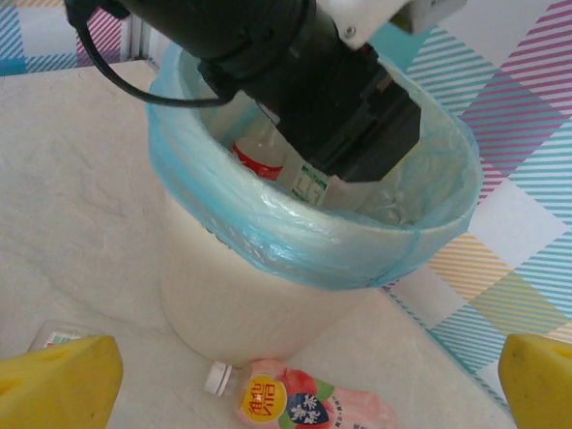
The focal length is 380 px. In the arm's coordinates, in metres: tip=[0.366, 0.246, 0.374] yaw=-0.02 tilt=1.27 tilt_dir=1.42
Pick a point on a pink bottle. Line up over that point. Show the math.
Pink bottle: at (286, 404)
Where the gripper would land: below the picture
Error right in the picture ~ 0.099 m
Error up in the picture ~ 0.090 m
Picture right, in the arm's axes = (cos(yaw), sin(yaw)) = (cos(-0.02), sin(-0.02)) = (1.000, -0.020)
Picture up, in the arm's axes = (-sin(yaw), cos(yaw)) = (0.020, 1.000)
Move = error right * picture right + error up * picture up = 0.099 * (1.000, -0.020) + 0.090 * (0.020, 1.000) = (0.101, 0.088) m
Target = tip + move = (0.366, 0.246) + (0.101, 0.088) = (0.467, 0.334) m
Length of the move = sqrt(0.101**2 + 0.088**2) = 0.134 m
Lined up before the move (within 0.02 m)? 0.134 >= 0.02, so no
